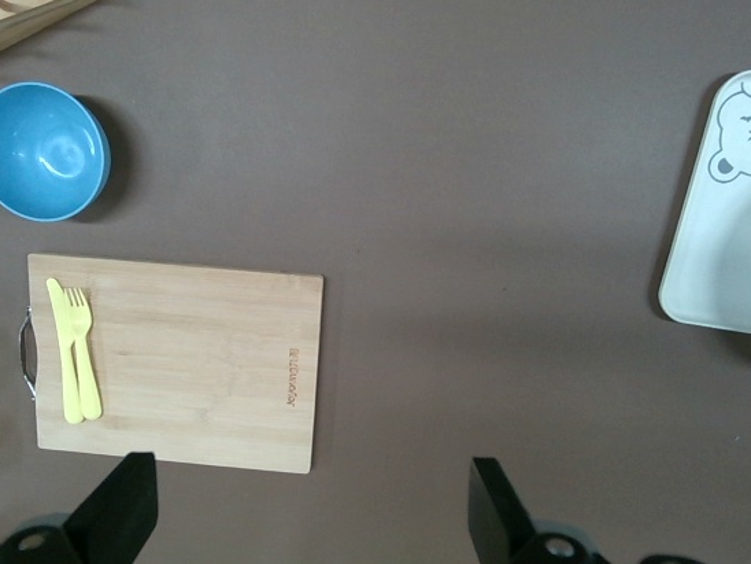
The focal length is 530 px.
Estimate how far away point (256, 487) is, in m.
0.648
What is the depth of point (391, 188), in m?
0.572
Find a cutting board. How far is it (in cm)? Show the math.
Position in the image: (178, 362)
Edges: (38, 353), (317, 375)
Span in pixels = √((317 - 38)² + (375 - 353)²) = 280 px
Physical span ≈ 32.5 cm
Distance from the camera = focal length · physical span / span in pixels = 530 · 32.5 / 280 = 61.5 cm
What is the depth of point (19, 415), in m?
0.638
